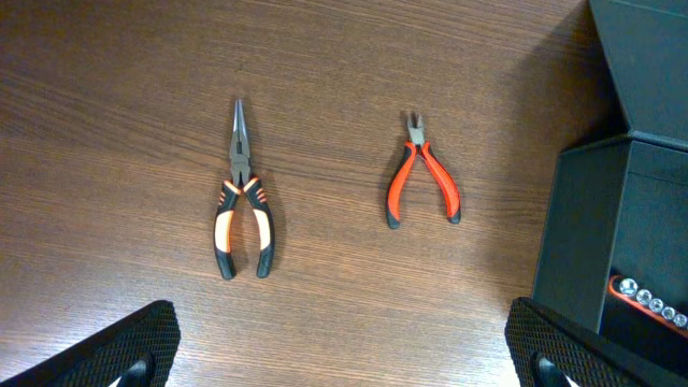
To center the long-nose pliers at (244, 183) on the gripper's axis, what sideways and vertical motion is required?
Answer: Aligning the claw with the long-nose pliers at (244, 183) in the end effector's frame takes 9.1 cm left and 5.9 cm down.
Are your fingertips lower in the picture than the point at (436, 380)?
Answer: No.
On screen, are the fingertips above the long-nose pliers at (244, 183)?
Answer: No.
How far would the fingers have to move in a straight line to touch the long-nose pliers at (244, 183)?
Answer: The separation between the fingertips and the long-nose pliers at (244, 183) measures 24.4 cm.
